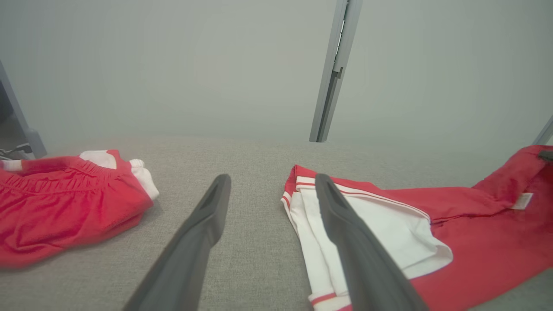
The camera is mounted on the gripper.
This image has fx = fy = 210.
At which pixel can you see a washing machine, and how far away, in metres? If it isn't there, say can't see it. can't see it
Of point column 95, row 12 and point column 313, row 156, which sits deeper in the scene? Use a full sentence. Between point column 95, row 12 and point column 313, row 156, the greater distance from the camera belongs to point column 95, row 12.
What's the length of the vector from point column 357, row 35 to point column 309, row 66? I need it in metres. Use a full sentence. The vector from point column 357, row 35 to point column 309, row 66 has a length of 0.162 metres.
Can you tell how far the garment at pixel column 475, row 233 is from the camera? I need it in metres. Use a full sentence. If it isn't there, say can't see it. Seen from the camera, the garment at pixel column 475, row 233 lies at a depth of 0.245 metres.
